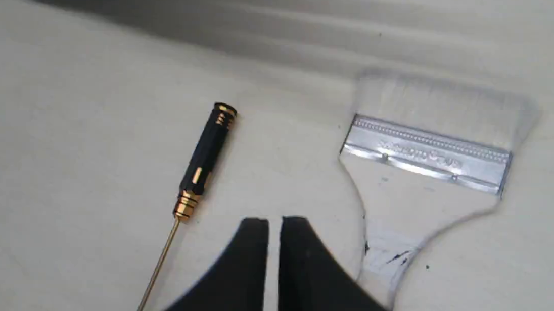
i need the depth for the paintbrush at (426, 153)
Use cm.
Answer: 28.4
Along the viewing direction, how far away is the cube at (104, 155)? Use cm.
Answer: Not in the image.
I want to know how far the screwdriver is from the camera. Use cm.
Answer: 30.8
